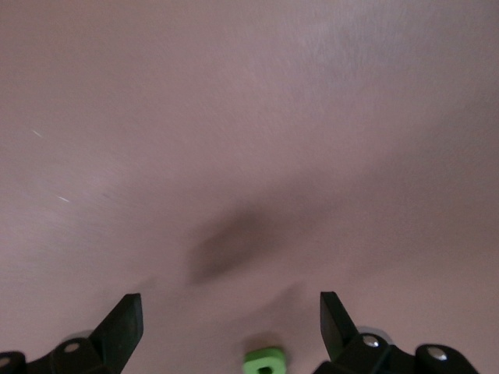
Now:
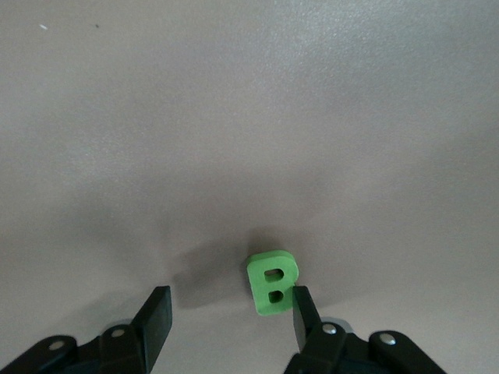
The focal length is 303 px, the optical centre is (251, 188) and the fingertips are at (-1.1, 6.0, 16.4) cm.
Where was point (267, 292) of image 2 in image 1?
out of view
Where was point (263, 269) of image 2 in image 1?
[256, 367]
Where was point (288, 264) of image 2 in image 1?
[276, 363]
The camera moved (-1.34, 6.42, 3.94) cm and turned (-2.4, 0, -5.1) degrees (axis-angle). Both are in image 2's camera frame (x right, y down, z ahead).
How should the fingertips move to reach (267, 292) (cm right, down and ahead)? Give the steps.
Match in image 1: out of view, so can't triangulate
Estimated depth ≈ 15.3 cm
Right of the camera = (x - centre x) · depth / focal length = (267 - 251) · 15.3 / 303 = 0.8 cm
Down from the camera = (y - centre y) · depth / focal length = (292 - 188) · 15.3 / 303 = 5.3 cm
From the fingertips = (right, down, depth) - fingertips = (0.8, 5.3, 15.3) - (-1.1, 6.0, 16.4) = (1.9, -0.7, -1.1) cm
Between the fingers? yes
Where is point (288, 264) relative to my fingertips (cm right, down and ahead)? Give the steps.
Match in image 1: (276, 363)
Lens distortion: small
Without the rotation = (276, 363) rotated by (2.4, 0, 5.1) degrees = (261, 348)
Disparity in y = 348 - 264 = 84 px
Pixels from centre = 348 - 188 = 160 px
Depth = (focal length · move down - pixels from centre · move ahead) / disparity = (303 · 6.42 - 160 · 3.94) / 84 = (1945.26 - 630.4) / 84 = 1314.86 / 84 = 15.7 cm
Right of the camera = (x - centre x) · depth / focal length = (288 - 251) · 15.7 / 303 = 1.9 cm
Down from the camera = (y - centre y) · depth / focal length = (264 - 188) · 15.7 / 303 = 3.9 cm
From the fingertips = (right, down, depth) - fingertips = (1.9, 3.9, 15.7) - (-1.1, 6.0, 16.4) = (3.0, -2.1, -0.7) cm
Between the fingers? no
